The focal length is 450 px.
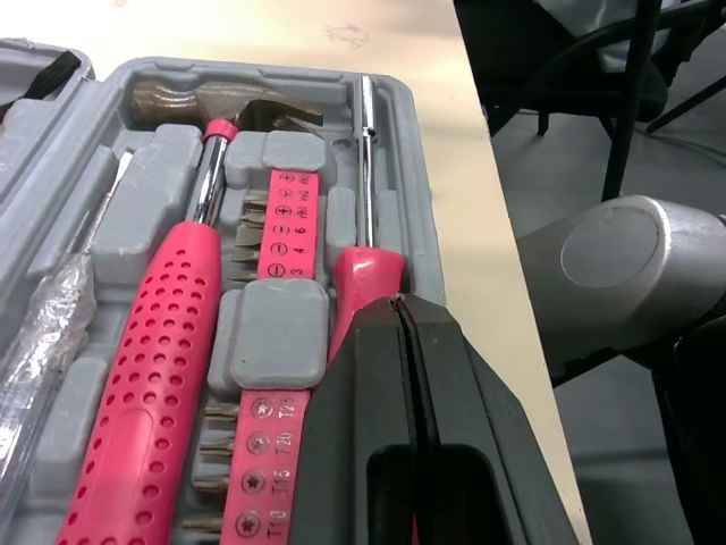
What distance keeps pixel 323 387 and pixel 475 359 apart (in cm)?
2.4

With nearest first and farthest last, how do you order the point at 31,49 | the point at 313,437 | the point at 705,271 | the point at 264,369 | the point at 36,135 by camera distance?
the point at 313,437
the point at 264,369
the point at 36,135
the point at 31,49
the point at 705,271

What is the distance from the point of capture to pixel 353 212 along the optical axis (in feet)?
0.46

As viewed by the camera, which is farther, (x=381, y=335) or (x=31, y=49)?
(x=31, y=49)

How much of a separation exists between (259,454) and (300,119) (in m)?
0.13

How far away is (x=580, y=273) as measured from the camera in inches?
10.15

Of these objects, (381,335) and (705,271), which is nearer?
(381,335)

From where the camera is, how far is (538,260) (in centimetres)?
28.4

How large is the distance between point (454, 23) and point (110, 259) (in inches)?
10.04

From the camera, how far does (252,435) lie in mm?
96

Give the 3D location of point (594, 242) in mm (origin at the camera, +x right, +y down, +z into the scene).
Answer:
(138, -18, 258)

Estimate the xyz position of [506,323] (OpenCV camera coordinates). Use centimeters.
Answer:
(4.9, 1.7, 14.7)

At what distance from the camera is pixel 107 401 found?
0.326 feet

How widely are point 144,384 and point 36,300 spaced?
1.67 inches

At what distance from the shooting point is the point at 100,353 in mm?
114

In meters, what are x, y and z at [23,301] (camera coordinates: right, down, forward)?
(-0.087, 0.007, 0.114)

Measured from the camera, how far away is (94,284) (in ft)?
0.41

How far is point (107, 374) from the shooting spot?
0.11 m

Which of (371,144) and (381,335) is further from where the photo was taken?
(371,144)

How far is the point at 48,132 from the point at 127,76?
0.04m

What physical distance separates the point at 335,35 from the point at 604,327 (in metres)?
0.23

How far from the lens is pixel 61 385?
0.349 feet

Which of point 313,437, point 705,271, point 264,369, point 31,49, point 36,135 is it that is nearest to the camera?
point 313,437
